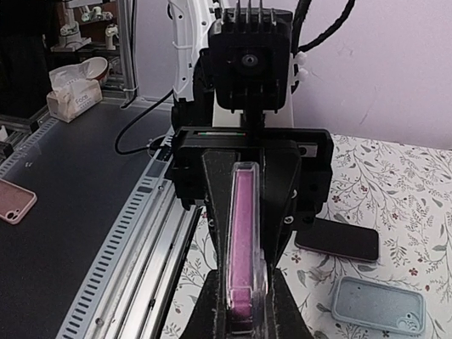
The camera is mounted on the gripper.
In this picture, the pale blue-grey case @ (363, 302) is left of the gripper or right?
Looks like right.
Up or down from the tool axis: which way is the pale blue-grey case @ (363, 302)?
Move the gripper down.
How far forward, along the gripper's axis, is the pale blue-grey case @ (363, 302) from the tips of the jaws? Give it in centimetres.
Approximately 14.7 centimetres.
